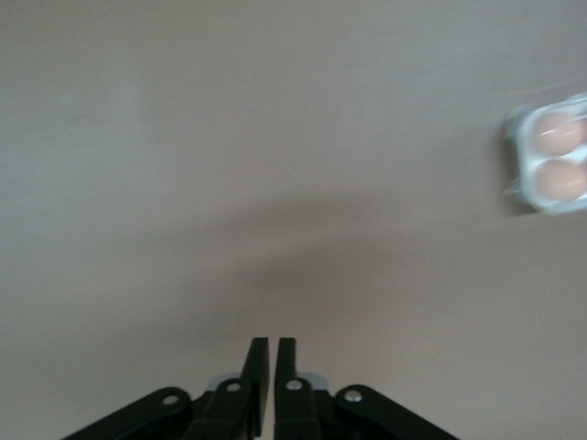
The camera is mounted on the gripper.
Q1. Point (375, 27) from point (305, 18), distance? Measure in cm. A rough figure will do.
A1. 7cm

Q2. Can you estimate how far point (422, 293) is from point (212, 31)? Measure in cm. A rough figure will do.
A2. 37cm

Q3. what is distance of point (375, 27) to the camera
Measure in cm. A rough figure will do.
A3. 36cm

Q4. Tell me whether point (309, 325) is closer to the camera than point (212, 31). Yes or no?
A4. no

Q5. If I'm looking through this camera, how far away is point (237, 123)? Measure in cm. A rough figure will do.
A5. 40cm

